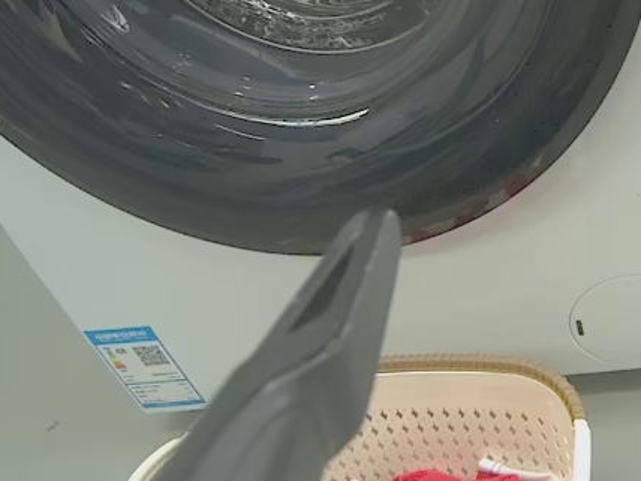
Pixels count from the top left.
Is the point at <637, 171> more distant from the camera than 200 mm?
Yes
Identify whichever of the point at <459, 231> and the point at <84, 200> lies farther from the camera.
The point at <84, 200>
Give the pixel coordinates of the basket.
<468, 403>
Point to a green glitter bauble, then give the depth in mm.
Not in view
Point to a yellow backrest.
Not in the image
